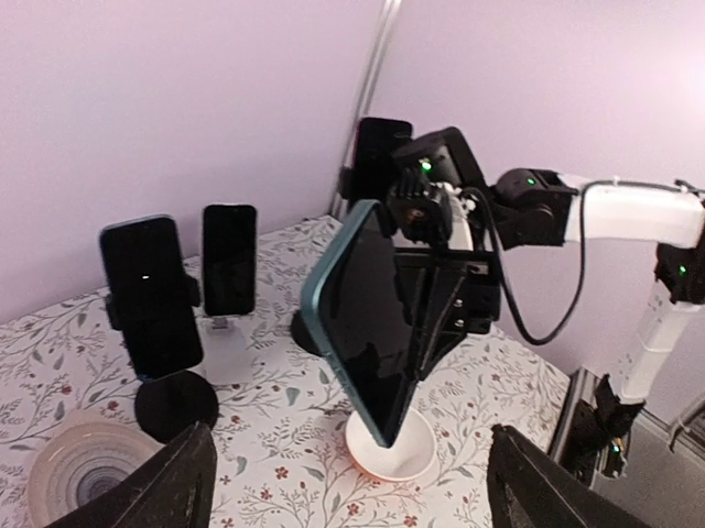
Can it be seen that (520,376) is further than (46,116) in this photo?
Yes

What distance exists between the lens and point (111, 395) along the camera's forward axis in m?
0.403

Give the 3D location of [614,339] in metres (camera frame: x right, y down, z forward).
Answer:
(0.559, 0.170, 0.646)

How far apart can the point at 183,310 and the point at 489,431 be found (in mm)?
479

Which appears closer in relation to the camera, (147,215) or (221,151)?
(147,215)

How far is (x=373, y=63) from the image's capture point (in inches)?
31.08

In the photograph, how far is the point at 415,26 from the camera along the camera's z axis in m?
0.717

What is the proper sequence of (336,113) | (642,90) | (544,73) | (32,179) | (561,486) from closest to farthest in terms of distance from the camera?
(561,486) < (32,179) < (642,90) < (544,73) < (336,113)

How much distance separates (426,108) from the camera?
0.769 meters

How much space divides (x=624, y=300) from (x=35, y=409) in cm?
100.3

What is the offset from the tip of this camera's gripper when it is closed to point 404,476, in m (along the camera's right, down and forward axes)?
(0.066, 0.207, 0.299)

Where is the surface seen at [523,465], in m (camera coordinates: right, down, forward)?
(0.040, 0.047, 0.070)

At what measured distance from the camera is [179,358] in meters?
0.317

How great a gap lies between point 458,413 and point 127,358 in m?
0.505

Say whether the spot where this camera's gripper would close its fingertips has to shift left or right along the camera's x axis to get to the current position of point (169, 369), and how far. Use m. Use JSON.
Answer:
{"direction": "left", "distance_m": 0.168}

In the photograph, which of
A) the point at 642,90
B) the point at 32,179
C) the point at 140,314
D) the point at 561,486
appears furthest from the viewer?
the point at 642,90

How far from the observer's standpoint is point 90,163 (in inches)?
17.57

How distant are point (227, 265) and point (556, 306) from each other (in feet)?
2.134

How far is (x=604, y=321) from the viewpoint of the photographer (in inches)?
25.73

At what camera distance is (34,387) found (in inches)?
14.20

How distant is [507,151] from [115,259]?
0.695 meters

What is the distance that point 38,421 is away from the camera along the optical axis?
0.328 metres

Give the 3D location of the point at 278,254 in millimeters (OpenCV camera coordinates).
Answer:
(-147, -9, 767)

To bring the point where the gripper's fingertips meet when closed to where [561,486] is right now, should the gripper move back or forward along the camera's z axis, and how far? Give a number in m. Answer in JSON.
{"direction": "back", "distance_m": 0.035}

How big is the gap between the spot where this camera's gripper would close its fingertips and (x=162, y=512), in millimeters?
52

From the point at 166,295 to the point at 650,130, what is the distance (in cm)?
77.0

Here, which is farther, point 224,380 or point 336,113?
point 336,113
